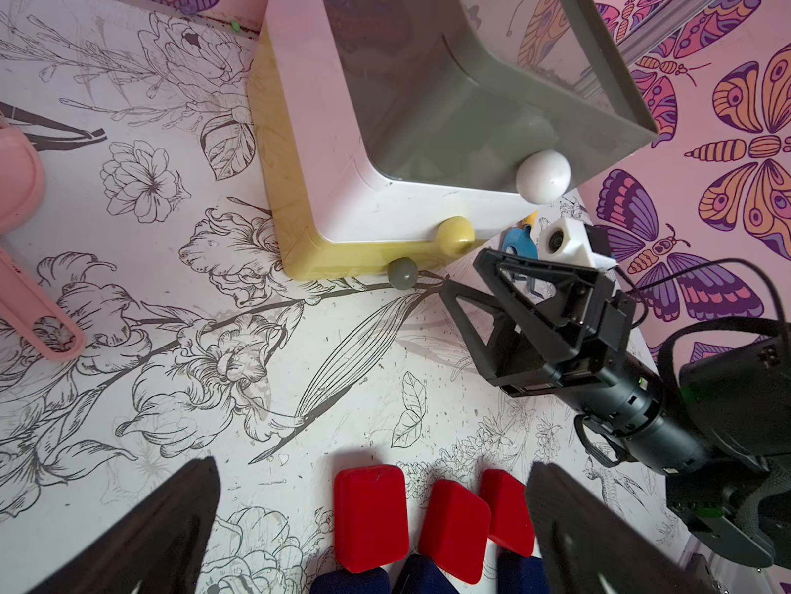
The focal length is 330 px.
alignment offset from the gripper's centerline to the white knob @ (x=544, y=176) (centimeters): right: 9.6, then up: 5.7
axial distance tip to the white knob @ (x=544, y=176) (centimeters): 13.3
